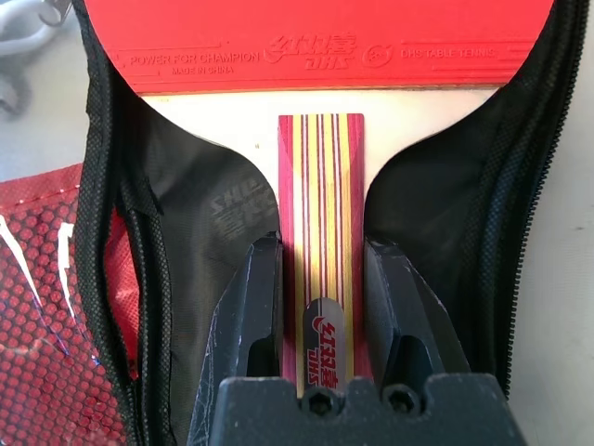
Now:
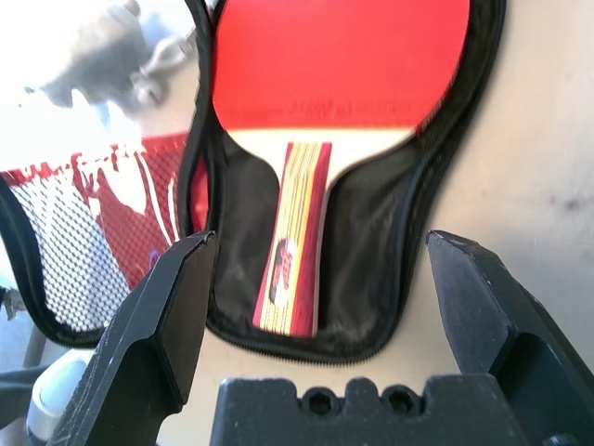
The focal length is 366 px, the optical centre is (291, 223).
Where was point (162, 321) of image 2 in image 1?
on the gripper
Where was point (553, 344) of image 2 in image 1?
on the gripper
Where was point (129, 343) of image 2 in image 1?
on the gripper
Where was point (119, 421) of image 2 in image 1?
on the gripper
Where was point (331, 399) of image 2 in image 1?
on the gripper
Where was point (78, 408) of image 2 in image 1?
on the gripper
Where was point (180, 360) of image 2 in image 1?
on the gripper
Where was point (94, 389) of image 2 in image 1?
on the gripper
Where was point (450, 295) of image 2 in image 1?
on the gripper
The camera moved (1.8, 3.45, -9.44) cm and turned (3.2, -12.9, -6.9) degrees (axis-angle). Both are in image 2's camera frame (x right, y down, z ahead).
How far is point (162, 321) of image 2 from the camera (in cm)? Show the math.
In image 1: it moves with the camera, so can't triangulate
Estimated depth ≈ 7.8 cm
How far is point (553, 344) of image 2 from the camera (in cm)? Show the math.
In image 1: it moves with the camera, so can't triangulate
Estimated depth ≈ 7.7 cm
